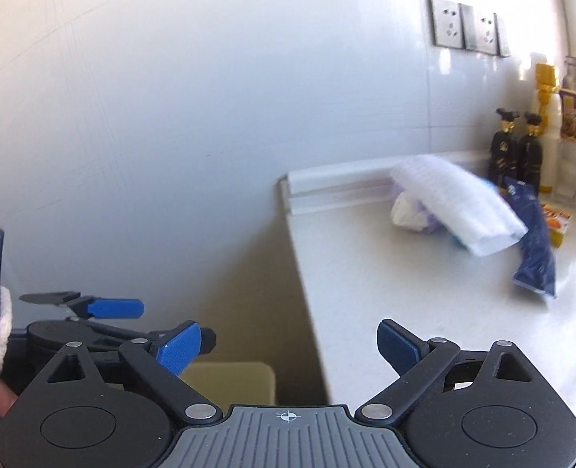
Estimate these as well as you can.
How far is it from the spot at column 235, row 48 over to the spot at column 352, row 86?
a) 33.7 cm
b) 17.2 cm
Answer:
b)
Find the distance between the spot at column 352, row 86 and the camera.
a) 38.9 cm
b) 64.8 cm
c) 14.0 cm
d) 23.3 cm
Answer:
a)
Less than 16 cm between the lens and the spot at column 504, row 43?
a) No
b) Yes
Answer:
a)
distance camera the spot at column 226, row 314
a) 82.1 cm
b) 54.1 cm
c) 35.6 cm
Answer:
b)
